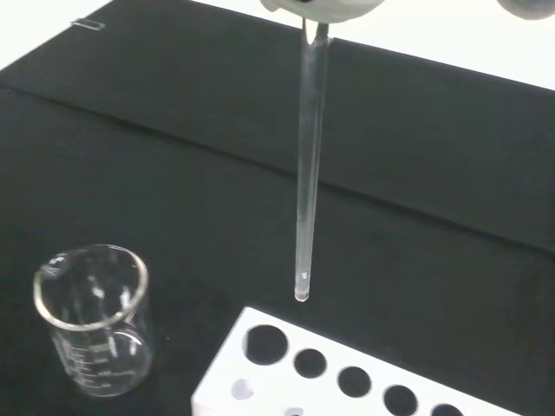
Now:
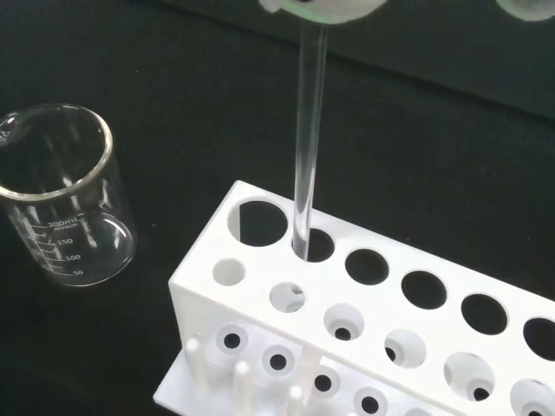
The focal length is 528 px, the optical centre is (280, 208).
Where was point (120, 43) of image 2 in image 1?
[138, 173]
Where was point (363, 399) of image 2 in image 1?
out of view
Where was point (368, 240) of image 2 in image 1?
[355, 359]
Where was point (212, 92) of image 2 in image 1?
[217, 215]
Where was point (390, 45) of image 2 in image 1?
[368, 171]
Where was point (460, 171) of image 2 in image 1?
[431, 284]
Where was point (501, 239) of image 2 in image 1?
[469, 347]
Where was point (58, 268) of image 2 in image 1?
[90, 381]
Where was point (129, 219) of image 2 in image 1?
[150, 335]
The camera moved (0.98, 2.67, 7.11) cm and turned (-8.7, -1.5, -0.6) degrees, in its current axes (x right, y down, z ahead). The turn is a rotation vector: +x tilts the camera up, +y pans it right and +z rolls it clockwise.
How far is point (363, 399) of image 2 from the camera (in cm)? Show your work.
In image 1: out of view, so can't triangulate
Depth by eye ~ 30.7 cm
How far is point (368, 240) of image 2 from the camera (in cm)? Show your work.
In image 1: (355, 359)
Lens distortion: small
With the camera's turn undone = (355, 359) rotated by (8.7, 1.5, 0.6) degrees = (366, 276)
Shift in y = 276 - 240 = 36 px
Pixels from centre = 276 - 208 = 68 px
Depth = (focal length * move down - pixels from centre * move ahead) / shift = (528 * 2.67 - 68 * 7.11) / 36 = (1409.76 - 483.48) / 36 = 926.28 / 36 = 25.7 cm
